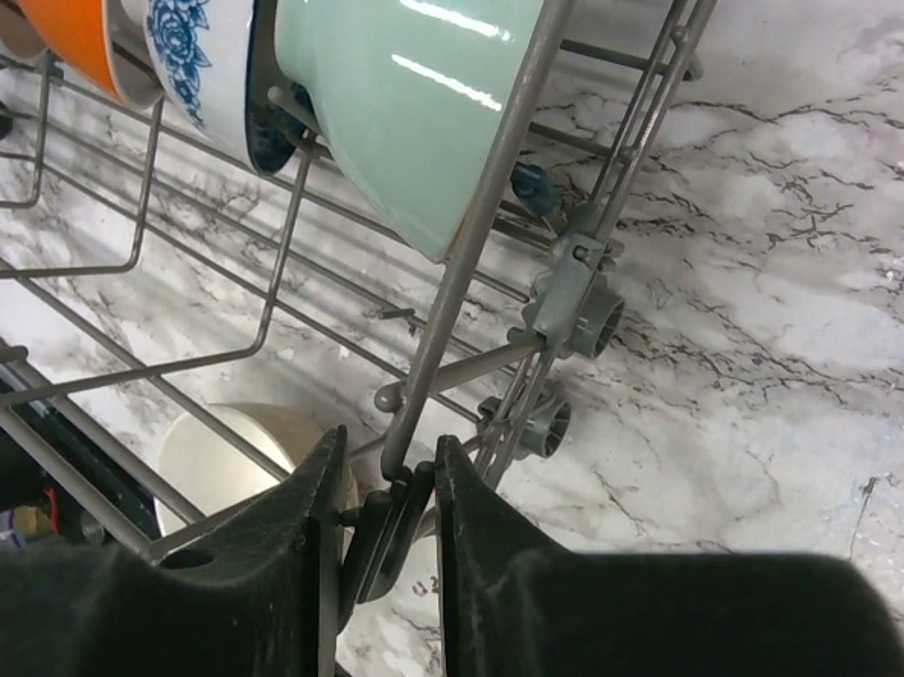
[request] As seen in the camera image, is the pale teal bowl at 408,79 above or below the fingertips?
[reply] In the camera image, the pale teal bowl at 408,79 is above the fingertips.
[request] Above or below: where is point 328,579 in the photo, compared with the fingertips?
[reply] Point 328,579 appears below the fingertips in the photo.
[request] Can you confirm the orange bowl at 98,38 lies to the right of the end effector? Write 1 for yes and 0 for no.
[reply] 0
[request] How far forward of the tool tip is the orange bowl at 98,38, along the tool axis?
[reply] 144 millimeters from the fingertips.
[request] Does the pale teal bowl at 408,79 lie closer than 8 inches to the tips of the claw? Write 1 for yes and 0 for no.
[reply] 1
